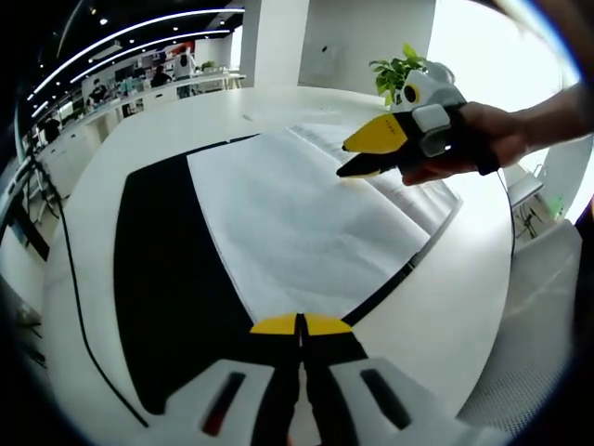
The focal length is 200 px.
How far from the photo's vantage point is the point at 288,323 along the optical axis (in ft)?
0.31

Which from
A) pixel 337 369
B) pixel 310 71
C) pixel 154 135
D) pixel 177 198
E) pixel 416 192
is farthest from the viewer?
pixel 310 71

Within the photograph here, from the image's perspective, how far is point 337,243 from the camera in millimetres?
168

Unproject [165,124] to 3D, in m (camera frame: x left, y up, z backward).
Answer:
(0.366, 0.271, -0.391)

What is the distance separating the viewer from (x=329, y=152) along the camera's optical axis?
27.9 centimetres

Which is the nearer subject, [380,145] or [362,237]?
[380,145]

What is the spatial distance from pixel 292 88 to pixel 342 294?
103.0cm

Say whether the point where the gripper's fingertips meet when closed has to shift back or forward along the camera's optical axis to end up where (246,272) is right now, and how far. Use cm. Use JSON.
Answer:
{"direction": "forward", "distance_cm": 2.6}

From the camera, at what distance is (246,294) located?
130 millimetres

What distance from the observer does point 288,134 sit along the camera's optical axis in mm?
317

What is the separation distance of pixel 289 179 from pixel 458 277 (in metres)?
0.23

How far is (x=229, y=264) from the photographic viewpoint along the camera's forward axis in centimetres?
14.4

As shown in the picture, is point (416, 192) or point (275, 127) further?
point (275, 127)

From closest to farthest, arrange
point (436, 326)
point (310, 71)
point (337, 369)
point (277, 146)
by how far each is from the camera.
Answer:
point (337, 369) → point (436, 326) → point (277, 146) → point (310, 71)

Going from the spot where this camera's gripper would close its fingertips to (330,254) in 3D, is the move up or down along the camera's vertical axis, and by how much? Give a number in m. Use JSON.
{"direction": "up", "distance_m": 0.033}

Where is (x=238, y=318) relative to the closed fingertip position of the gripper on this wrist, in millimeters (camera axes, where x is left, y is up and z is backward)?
(45, -6, -2)

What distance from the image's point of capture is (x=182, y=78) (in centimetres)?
270.1

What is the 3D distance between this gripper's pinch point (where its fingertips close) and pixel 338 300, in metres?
0.03

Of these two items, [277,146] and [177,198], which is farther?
[277,146]

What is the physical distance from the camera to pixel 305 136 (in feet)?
1.03

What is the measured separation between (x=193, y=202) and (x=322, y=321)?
0.580 ft

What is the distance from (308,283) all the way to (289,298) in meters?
0.02

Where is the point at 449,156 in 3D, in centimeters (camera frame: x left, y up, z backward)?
(-14.4, 6.4, -13.9)

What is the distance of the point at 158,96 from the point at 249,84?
137.0 centimetres

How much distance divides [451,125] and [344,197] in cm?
13.9

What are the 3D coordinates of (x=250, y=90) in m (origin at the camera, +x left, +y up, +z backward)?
(0.229, 0.614, -0.735)

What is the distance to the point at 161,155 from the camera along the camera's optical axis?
0.26m
